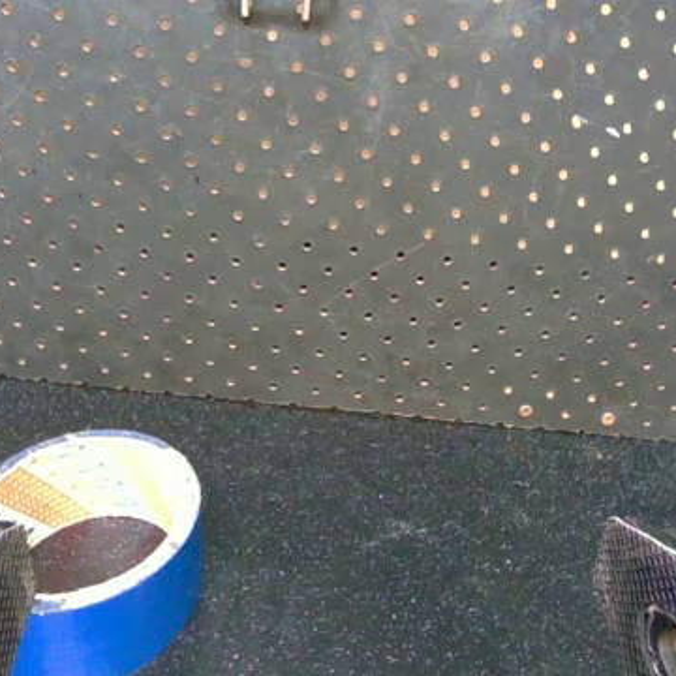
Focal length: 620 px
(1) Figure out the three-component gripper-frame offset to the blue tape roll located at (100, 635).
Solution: 75mm to the left / 113mm down / 63mm forward
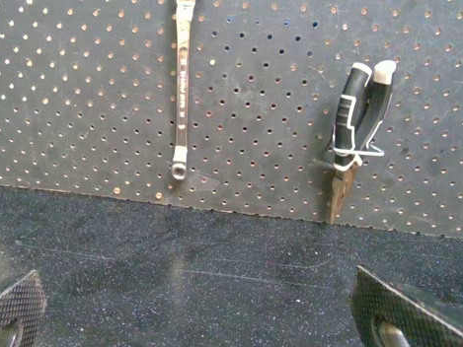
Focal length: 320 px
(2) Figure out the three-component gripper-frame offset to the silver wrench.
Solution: 19mm to the left / 70mm up / 250mm forward
